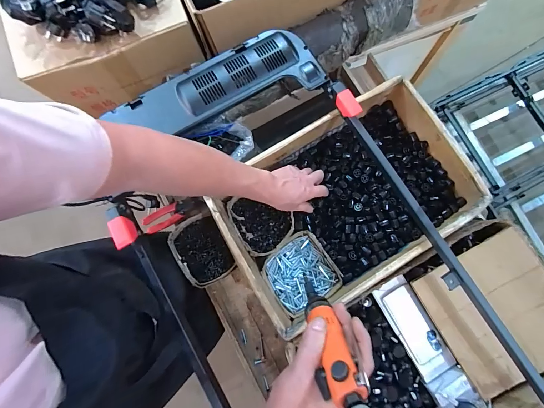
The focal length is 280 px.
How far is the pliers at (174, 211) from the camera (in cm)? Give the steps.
Edges: (144, 225), (202, 200)
Actual size parallel to the image plane ≈ 17.0 cm
Size in the image = √((202 − 144)² + (225 − 200)²) = 63 px
Distance = focal length × actual size ÷ size in the image = 280 × 17.0 ÷ 63 = 75.6 cm
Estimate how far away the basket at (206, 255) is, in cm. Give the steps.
Edges: (185, 221), (216, 281)
Actual size parallel to the image plane ≈ 17.1 cm
Size in the image = √((216 − 185)² + (281 − 221)²) = 68 px
Distance = focal length × actual size ÷ size in the image = 280 × 17.1 ÷ 68 = 70.4 cm
